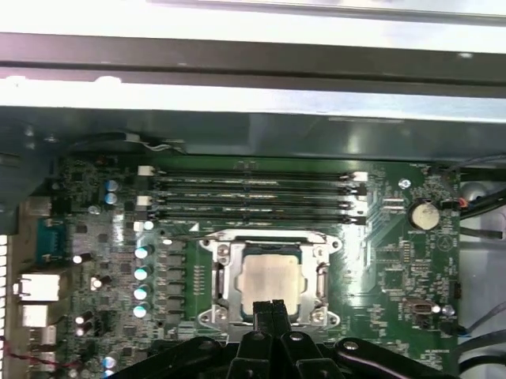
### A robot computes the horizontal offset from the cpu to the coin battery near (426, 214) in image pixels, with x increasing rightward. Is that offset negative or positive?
Positive

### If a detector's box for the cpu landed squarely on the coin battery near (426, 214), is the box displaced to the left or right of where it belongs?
Right

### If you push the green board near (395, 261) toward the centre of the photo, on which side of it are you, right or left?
Right

